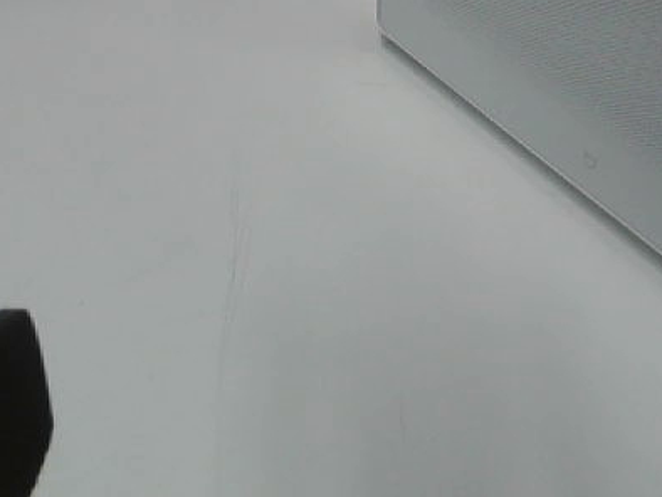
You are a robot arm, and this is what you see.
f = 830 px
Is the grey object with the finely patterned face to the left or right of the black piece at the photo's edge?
Right
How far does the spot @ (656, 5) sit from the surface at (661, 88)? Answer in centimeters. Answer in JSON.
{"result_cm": 4.1}
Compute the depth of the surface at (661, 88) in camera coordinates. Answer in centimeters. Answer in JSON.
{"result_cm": 36.4}
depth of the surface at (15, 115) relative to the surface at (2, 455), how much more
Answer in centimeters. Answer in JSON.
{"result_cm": 40.0}
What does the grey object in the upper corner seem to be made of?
It seems to be made of plastic or painted metal.
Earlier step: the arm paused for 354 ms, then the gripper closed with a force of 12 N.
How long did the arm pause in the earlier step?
The arm paused for 354 ms.
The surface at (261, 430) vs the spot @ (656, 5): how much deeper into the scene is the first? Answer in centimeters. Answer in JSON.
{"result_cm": 5.3}
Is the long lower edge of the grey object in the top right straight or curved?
The long lower edge of the grey object is straight.
